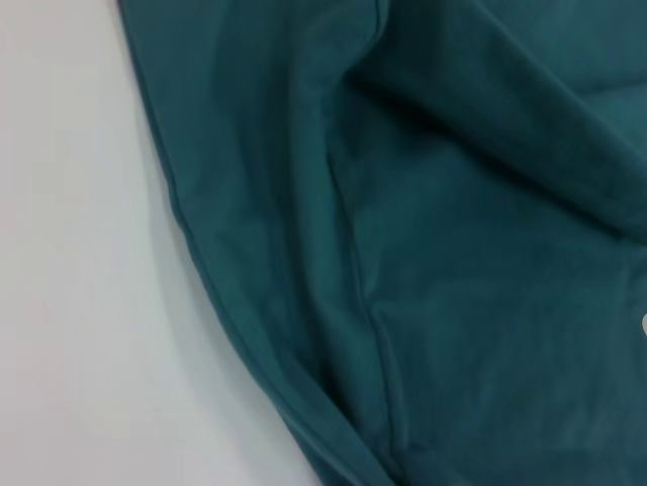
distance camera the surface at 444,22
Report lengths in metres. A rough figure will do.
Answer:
about 0.21 m
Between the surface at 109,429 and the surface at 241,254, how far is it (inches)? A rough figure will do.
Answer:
about 3 in
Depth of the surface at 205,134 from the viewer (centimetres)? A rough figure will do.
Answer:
about 22 cm
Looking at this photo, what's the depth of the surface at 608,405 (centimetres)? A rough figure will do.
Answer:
about 24 cm
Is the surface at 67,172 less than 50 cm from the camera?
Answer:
yes
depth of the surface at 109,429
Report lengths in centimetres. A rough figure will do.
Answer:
about 18 cm
